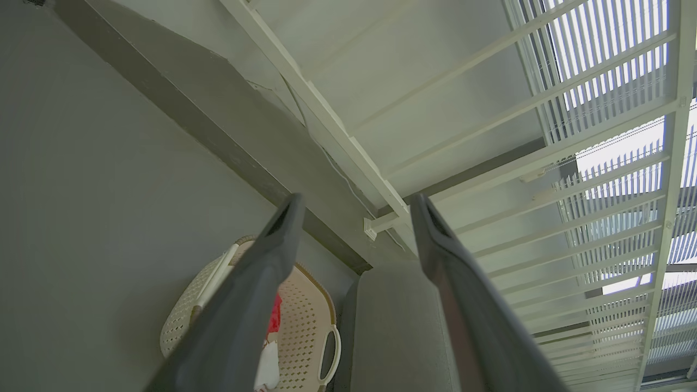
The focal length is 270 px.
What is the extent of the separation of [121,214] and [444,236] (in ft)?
1.814

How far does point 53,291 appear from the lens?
33.4 centimetres

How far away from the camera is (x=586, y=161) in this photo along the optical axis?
89.3cm

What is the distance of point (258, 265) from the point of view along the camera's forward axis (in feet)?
0.246

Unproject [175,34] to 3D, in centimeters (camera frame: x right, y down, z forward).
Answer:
(-41.3, -37.0, 62.4)

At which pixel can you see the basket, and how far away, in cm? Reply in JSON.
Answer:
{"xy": [305, 322], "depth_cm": 58.7}

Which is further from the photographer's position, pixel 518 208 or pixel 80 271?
pixel 518 208

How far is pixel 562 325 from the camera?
1397 mm

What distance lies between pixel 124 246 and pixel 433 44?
95.1 centimetres

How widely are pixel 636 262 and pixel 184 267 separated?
1755 millimetres

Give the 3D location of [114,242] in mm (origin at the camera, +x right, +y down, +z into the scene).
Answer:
(-379, 90, 421)

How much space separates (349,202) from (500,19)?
2.524ft

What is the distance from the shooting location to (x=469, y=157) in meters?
1.113

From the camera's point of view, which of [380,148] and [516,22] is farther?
[380,148]

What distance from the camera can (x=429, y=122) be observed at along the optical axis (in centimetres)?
102.2

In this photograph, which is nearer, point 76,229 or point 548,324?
point 76,229

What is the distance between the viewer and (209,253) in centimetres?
55.2

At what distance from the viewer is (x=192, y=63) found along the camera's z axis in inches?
24.93
